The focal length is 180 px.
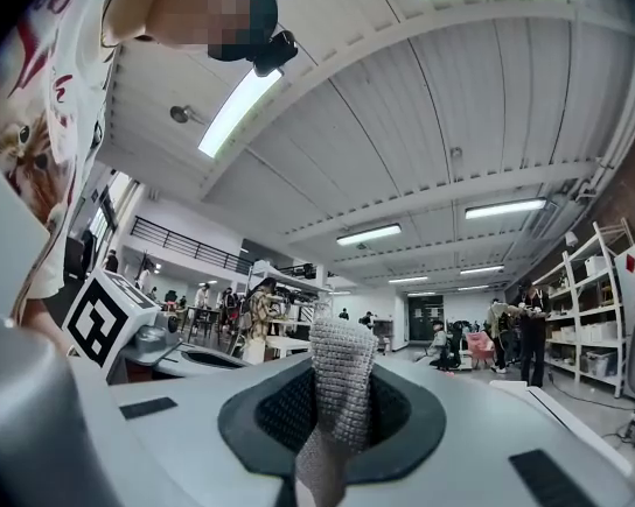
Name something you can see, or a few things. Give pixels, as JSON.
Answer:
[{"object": "cloth", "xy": [340, 378]}]

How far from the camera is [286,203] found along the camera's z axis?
3133 mm

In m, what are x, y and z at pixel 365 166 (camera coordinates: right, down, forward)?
(0.612, -1.158, 2.140)

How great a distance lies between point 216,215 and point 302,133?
2736 mm

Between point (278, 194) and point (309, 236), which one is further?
point (309, 236)

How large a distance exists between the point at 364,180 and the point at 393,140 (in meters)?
0.727

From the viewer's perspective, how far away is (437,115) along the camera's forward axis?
4.296 feet

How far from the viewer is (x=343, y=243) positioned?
3.393 m

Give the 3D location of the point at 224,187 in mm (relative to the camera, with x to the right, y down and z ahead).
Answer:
(-1601, -1147, 2825)

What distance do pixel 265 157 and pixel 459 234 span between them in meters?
4.012

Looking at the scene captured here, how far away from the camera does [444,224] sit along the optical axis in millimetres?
2954

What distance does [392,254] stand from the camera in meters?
4.434

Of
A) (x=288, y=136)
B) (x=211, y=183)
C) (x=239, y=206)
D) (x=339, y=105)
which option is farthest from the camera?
(x=239, y=206)

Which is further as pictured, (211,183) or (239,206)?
(239,206)

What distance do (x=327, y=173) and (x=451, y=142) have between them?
63.64 inches

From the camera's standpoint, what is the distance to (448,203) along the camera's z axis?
2.412 metres

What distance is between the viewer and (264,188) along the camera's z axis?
110.15 inches

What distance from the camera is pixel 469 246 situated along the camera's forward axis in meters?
3.233
